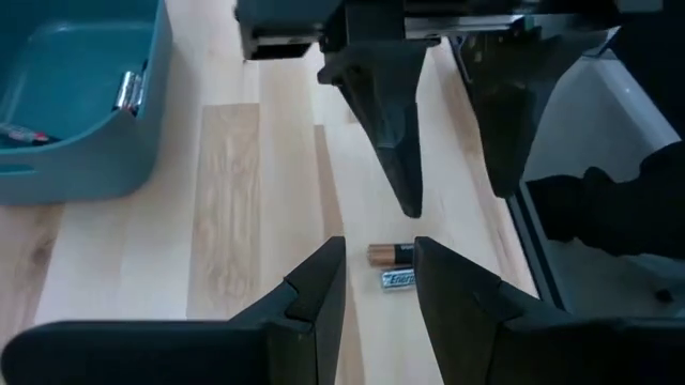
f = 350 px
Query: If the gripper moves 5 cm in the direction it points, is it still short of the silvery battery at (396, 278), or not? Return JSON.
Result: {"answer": true}
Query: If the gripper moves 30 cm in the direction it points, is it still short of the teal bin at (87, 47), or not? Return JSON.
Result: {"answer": false}
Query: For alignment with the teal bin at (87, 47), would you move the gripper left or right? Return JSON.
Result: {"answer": "left"}
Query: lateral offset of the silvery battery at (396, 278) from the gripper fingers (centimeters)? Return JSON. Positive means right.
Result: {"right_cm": 2.2}
